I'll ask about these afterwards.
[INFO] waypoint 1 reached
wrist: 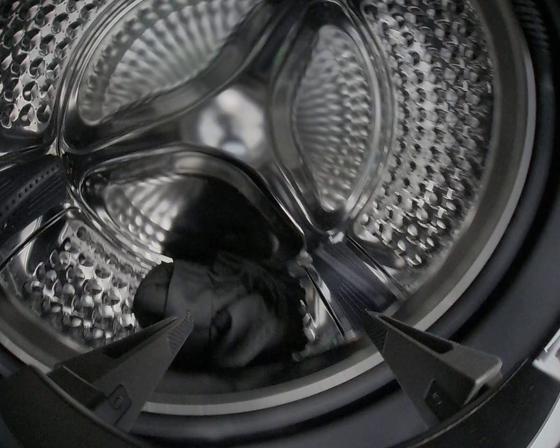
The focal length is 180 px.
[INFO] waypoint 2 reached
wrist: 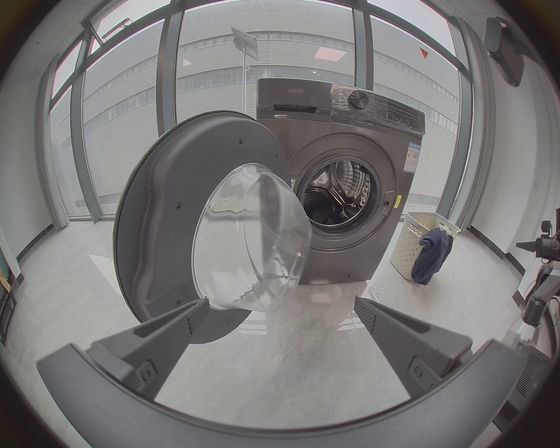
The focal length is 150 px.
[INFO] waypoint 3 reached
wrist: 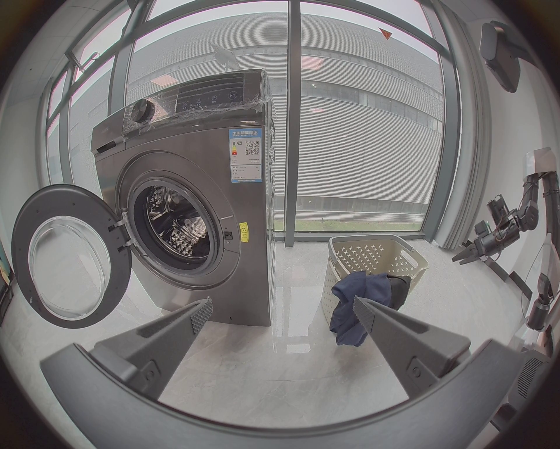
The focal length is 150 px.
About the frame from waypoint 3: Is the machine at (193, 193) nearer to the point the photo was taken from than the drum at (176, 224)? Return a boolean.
True
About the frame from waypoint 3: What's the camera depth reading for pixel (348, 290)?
368 millimeters
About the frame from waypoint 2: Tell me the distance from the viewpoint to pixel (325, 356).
448 millimeters
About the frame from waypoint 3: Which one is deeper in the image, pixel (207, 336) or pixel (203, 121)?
Pixel (207, 336)
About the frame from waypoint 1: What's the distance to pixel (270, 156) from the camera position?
220 millimeters
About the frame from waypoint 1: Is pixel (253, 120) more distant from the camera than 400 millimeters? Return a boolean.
False
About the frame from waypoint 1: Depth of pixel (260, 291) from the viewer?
199 millimeters
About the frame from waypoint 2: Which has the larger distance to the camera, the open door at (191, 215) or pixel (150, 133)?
Pixel (150, 133)
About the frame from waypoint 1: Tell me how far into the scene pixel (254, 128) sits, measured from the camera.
197 millimeters
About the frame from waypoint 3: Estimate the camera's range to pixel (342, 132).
933 millimeters
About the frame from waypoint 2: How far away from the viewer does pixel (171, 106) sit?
830 millimeters
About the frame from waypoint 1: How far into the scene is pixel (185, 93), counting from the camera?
154 millimeters
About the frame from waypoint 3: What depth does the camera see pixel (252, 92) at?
226 millimeters
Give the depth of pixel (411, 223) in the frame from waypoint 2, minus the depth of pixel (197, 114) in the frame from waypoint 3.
454 millimeters
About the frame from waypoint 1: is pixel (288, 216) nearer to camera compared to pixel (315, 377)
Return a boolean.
False
